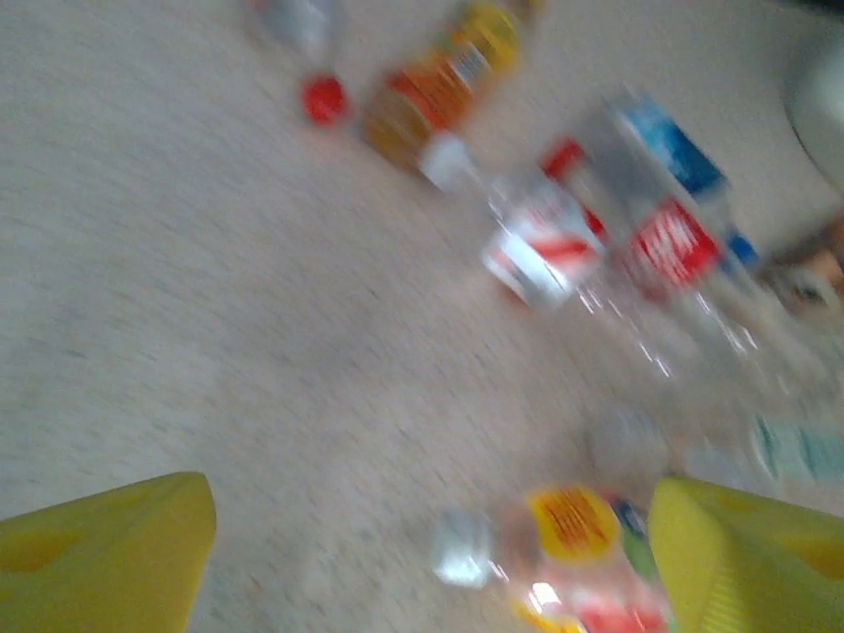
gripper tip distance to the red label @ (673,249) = 292 mm
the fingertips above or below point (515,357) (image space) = below
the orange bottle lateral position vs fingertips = left 4 mm
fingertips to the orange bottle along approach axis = 282 mm
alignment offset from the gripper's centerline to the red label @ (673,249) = right 155 mm; down 38 mm
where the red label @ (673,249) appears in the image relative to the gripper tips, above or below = above
